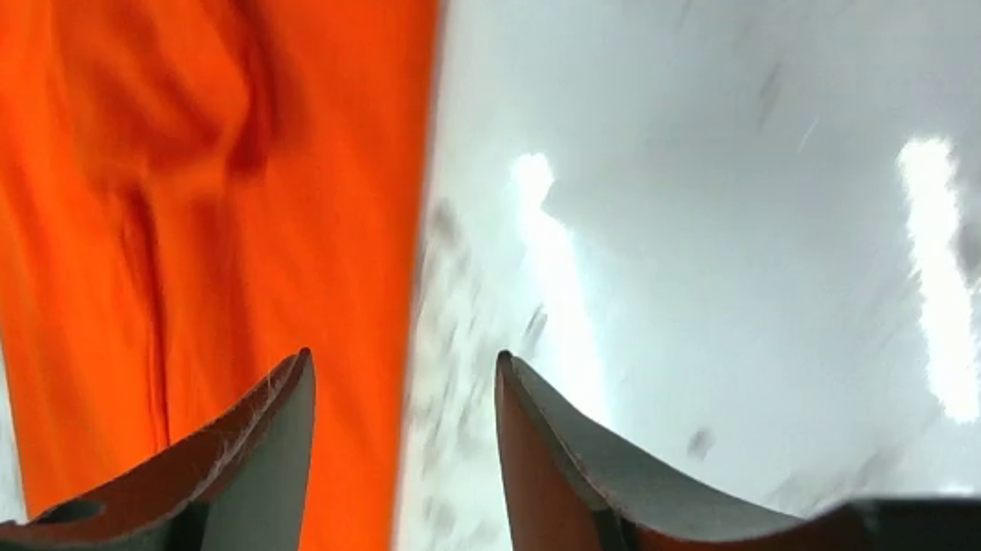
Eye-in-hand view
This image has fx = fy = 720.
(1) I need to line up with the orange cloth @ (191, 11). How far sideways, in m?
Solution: 0.064 m left
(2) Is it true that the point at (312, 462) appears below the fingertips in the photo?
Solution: yes
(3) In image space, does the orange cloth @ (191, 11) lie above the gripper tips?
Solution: yes
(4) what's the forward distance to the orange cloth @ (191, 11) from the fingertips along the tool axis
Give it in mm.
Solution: 121 mm
